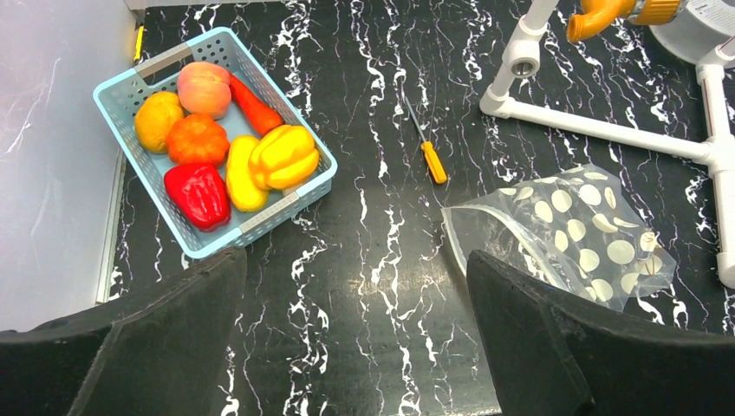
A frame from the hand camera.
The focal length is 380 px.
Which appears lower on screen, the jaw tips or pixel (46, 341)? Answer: pixel (46, 341)
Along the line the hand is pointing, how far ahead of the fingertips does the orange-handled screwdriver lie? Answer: 34.3cm
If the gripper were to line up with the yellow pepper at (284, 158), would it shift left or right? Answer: left
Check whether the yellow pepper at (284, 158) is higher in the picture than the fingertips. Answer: yes
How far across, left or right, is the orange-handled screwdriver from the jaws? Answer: right 10.6cm
